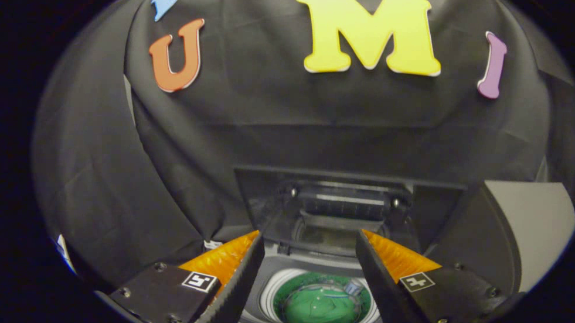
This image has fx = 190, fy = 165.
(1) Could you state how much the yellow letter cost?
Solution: The price of the yellow letter cannot be determined from the photo.
(2) Is pixel (176, 161) more than 200cm from where the picture was taken? (Y/N)
Solution: N
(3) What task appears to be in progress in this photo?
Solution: The gripper appears to be approaching or reaching towards a round green item in a pale holder.
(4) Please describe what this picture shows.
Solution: A wide-angle view shows two gripper fingers with orange parts and black-and-white markers above a round green item in a pale holder, with a dark machine-like object behind it and colourful letters on a black cloth backdrop.
(5) depth of pixel (219, 82)
Solution: About 50.2cm
(6) camera to the black cloth wall @ (261, 123) distance pls
Solution: About 55.8cm
(7) depth of pixel (411, 143)
Solution: About 46.9cm
